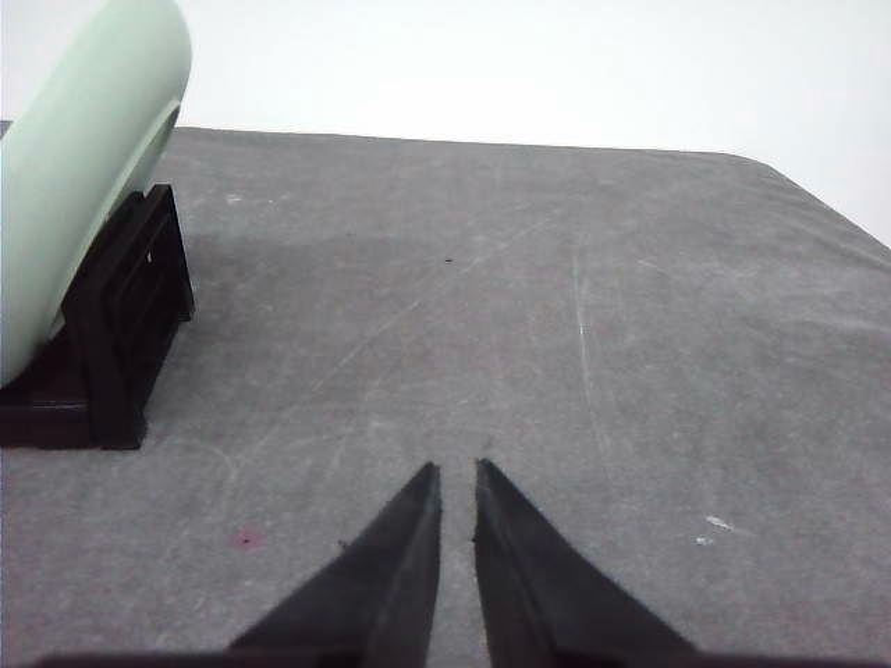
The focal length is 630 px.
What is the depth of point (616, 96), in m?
0.675
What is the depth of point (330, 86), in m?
0.660
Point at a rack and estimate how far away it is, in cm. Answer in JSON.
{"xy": [119, 320], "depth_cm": 26.1}
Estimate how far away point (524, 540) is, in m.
0.091
